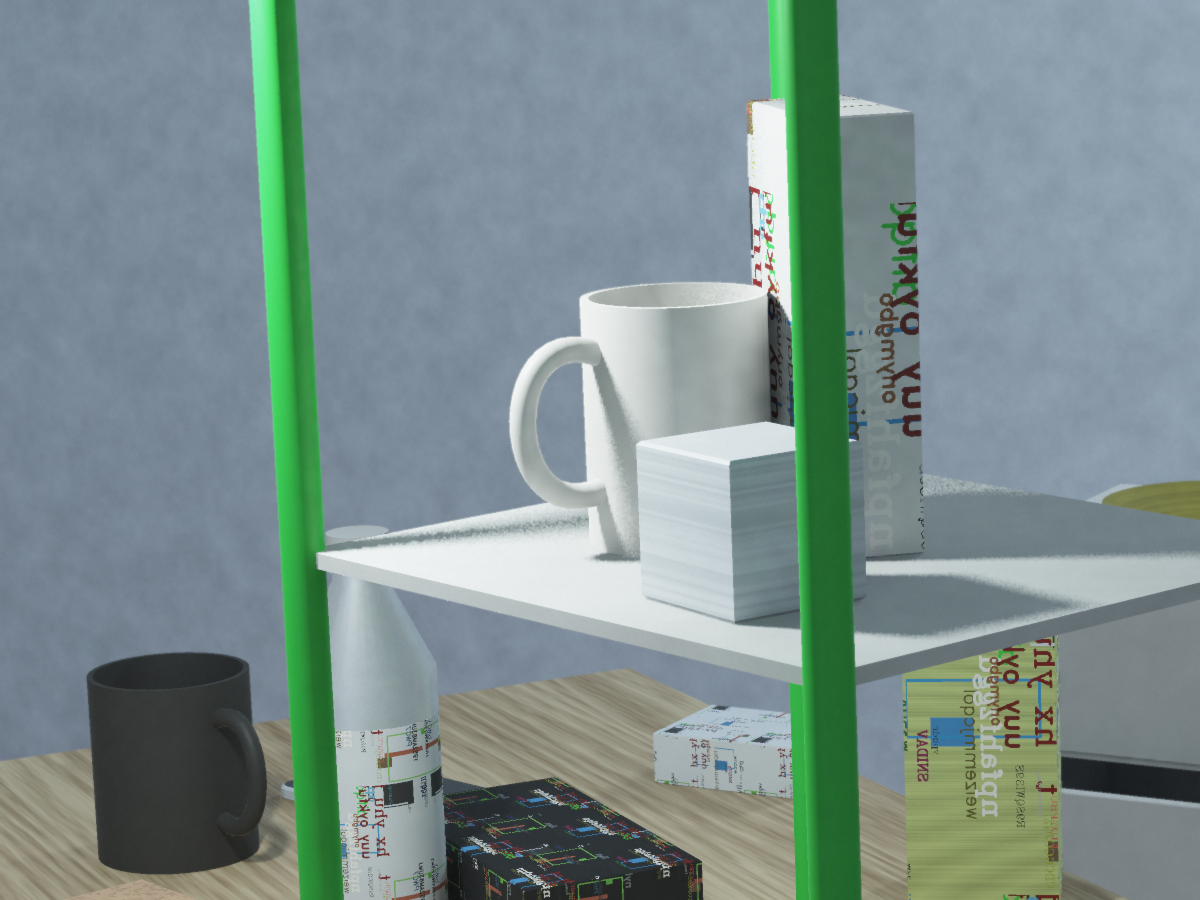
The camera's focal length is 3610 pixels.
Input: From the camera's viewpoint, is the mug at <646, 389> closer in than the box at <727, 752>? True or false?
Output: True.
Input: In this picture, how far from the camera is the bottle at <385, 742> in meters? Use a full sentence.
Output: The bottle at <385, 742> has a depth from the camera of 1.70 metres.
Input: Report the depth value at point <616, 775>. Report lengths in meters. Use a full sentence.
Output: The estimated depth of point <616, 775> from the camera is 2.09 metres.
